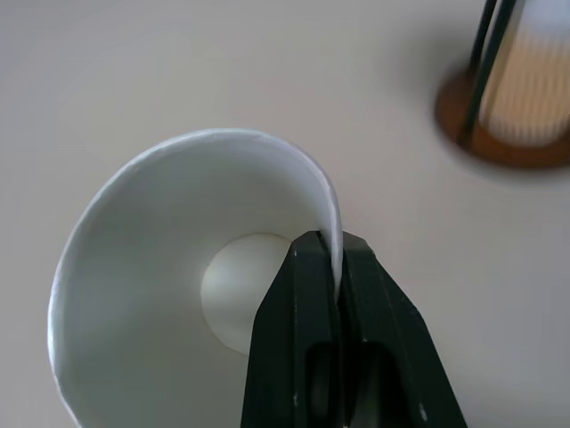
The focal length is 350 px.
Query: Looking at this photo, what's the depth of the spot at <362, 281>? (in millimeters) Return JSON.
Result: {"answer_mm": 68}
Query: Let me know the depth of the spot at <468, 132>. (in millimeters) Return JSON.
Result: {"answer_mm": 221}
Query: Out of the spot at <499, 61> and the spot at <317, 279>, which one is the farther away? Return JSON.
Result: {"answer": "spot at <499, 61>"}
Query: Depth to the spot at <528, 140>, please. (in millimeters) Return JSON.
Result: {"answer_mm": 208}
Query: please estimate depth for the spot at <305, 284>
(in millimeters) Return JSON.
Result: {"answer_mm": 66}
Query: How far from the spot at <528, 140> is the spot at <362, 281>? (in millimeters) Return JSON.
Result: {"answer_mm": 200}
